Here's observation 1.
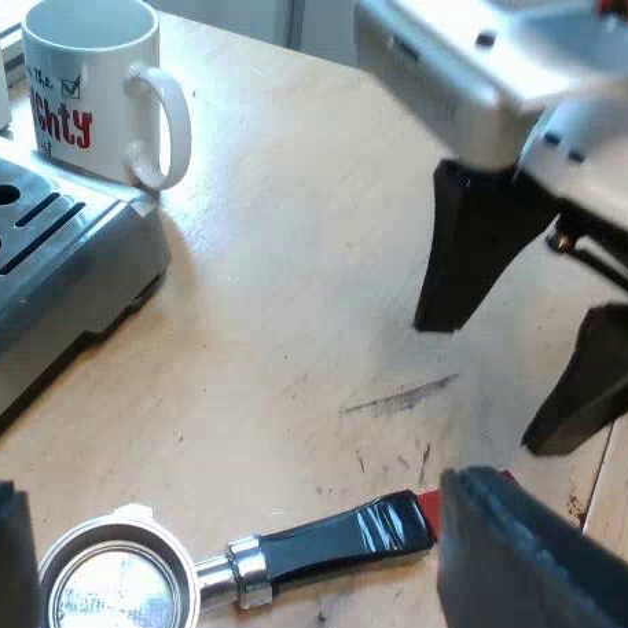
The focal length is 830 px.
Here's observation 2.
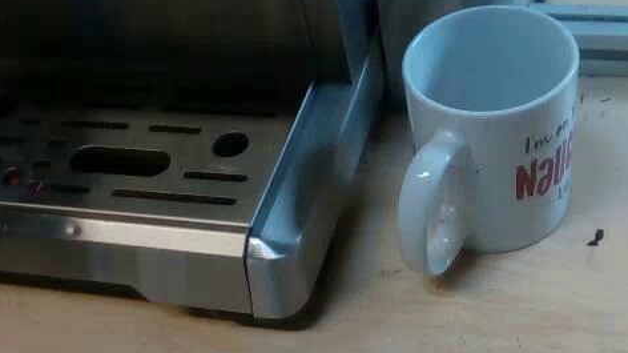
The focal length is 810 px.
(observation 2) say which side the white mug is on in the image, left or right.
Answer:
Right
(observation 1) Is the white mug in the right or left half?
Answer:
Left
